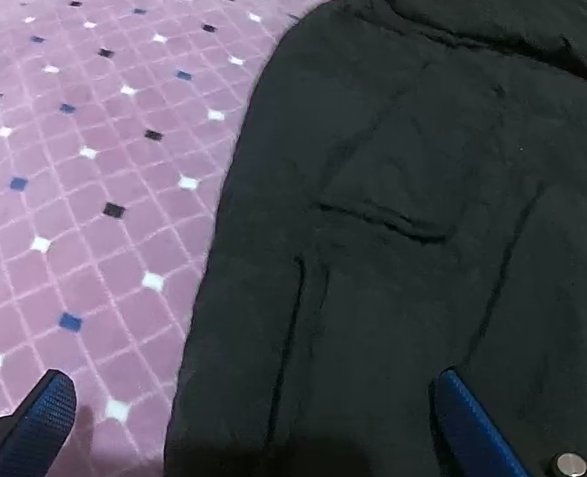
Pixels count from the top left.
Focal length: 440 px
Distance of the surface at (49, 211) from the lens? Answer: Roughly 17.2 centimeters.
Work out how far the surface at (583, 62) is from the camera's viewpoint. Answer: Roughly 27.9 centimeters from the viewpoint.
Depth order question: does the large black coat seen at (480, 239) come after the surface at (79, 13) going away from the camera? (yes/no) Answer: no
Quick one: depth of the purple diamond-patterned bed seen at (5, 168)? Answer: Depth: 17.8 centimeters.
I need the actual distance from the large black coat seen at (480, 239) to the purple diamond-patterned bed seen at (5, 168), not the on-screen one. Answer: Straight line: 21.5 centimeters.
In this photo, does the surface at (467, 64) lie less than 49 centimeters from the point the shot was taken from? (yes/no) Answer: yes
